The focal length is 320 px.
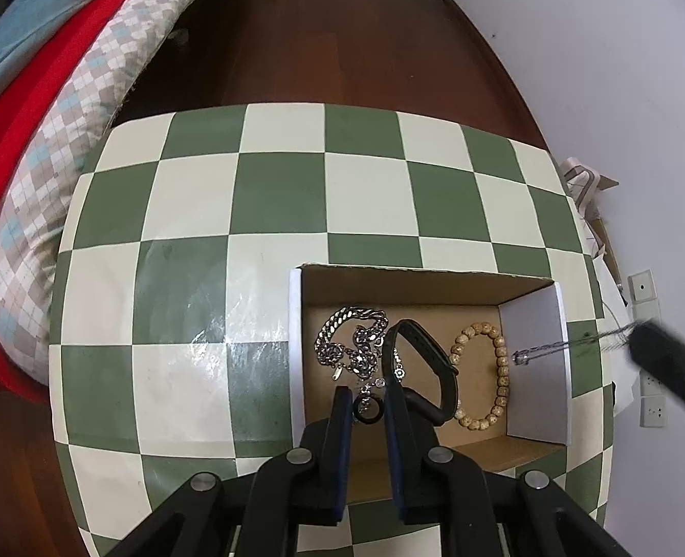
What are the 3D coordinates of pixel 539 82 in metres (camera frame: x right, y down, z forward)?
(0.724, -0.787, 0.855)

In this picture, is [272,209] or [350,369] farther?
[272,209]

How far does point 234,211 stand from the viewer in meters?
0.225

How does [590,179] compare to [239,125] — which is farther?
[590,179]

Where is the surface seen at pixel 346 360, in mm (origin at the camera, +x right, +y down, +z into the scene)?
(2, 55, 205)

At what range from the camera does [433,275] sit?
0.168 meters

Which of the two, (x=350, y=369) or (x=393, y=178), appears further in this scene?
(x=393, y=178)

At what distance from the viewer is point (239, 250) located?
21.7 centimetres

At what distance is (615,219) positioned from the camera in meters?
0.634

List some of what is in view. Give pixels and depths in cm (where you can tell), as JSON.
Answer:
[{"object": "small cardboard box", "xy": [404, 282], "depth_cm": 17.8}, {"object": "shiny silver chain", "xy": [350, 336]}, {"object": "thin silver chain", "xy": [552, 346]}, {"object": "small dark ring", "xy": [367, 410]}, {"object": "black band", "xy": [427, 364]}]

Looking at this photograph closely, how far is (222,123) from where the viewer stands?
248 mm

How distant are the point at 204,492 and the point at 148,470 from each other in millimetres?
163

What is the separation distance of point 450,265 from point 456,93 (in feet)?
3.512

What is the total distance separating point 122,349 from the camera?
0.180 metres

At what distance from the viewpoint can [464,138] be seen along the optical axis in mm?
295

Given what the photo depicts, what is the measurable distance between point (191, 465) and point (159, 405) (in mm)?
46

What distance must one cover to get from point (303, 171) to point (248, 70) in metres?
0.891

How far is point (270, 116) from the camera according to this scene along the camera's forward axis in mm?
258
